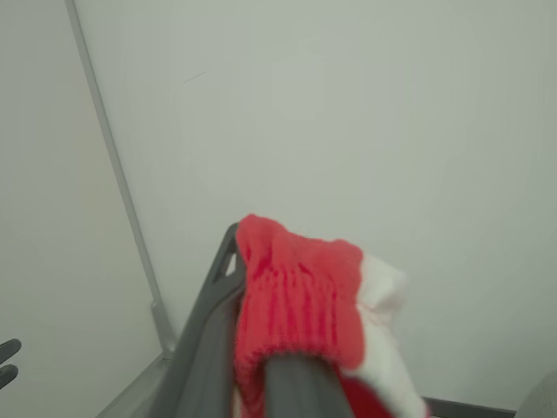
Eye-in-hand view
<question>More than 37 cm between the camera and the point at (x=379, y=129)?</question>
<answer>yes</answer>
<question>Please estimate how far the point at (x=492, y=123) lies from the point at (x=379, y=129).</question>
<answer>approximately 16.9 cm</answer>
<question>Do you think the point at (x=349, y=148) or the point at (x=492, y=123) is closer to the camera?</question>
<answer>the point at (x=492, y=123)</answer>
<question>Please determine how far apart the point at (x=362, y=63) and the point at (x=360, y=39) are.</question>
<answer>approximately 3.9 cm</answer>
